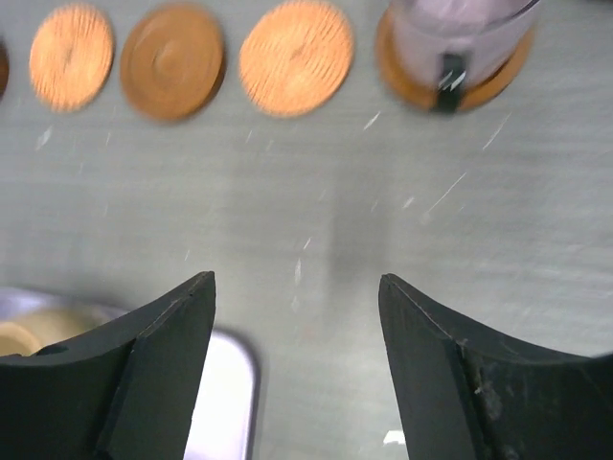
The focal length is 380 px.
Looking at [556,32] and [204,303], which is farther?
[556,32]

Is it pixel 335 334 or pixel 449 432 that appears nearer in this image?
pixel 449 432

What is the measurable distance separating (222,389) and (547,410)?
1.023 feet

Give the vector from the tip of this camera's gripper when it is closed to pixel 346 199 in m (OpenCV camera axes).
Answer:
(0.038, -0.046, 0.155)

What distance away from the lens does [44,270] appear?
388 mm

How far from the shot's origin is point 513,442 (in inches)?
2.36

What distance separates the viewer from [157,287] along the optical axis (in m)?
0.350

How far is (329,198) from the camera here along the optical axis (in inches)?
12.15

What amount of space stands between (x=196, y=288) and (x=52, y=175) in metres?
0.359

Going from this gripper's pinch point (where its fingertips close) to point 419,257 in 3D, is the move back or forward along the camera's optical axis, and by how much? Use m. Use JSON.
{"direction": "forward", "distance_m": 0.138}

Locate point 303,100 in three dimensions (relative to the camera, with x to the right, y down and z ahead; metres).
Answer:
(0.001, -0.112, 0.313)

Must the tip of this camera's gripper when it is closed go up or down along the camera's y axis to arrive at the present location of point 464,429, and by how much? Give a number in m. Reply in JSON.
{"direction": "down", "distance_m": 0.020}

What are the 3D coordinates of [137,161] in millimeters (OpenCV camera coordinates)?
(-158, -70, 361)

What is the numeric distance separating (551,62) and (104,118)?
1.286 feet

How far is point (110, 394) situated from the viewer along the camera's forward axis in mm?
68

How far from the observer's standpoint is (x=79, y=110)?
383 mm

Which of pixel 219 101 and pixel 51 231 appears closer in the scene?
pixel 219 101

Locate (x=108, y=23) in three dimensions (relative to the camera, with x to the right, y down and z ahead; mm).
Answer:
(-196, -214, 378)

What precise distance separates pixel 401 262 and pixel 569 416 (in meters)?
0.247

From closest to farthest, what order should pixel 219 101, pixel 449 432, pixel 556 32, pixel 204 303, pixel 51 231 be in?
pixel 449 432
pixel 204 303
pixel 556 32
pixel 219 101
pixel 51 231

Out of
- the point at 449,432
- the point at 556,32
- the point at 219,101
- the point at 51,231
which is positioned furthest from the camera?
the point at 51,231

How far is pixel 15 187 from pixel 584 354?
0.542 m

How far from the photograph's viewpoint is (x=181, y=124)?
13.76 inches

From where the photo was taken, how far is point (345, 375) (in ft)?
0.982

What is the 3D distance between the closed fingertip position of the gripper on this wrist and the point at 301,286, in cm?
16.5

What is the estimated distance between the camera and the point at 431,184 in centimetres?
28.7

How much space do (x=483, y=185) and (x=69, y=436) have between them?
0.285m
